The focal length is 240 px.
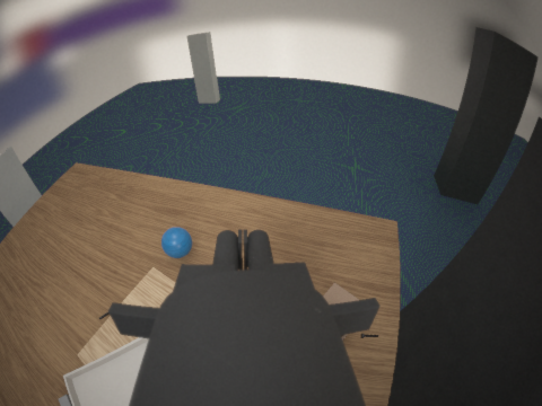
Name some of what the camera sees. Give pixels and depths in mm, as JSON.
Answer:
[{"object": "cube", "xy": [66, 400], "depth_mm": 174}, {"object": "ball", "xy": [176, 243], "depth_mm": 375}]

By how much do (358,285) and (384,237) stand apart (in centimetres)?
12.6

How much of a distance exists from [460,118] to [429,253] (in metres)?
1.076

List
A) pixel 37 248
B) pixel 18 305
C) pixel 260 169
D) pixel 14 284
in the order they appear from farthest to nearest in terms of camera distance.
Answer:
1. pixel 260 169
2. pixel 37 248
3. pixel 14 284
4. pixel 18 305

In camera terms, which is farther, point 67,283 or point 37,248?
point 37,248

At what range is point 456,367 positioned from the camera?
0.322 m

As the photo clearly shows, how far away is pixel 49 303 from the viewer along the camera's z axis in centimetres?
30.6

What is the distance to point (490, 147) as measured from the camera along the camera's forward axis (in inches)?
50.20

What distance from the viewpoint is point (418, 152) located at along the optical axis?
2184mm

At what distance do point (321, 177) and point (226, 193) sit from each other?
144.4 centimetres

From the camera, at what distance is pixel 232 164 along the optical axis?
6.653 feet

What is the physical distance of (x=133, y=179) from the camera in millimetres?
584

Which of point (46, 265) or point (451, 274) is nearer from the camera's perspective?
point (46, 265)

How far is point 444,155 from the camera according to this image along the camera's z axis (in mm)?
1704

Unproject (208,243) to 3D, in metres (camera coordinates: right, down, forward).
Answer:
(-0.117, 0.076, 0.437)

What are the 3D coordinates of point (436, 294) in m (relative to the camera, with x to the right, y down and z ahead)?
(0.473, 0.254, 0.536)

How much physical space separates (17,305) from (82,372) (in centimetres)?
28.0

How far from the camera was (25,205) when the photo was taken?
3.044ft
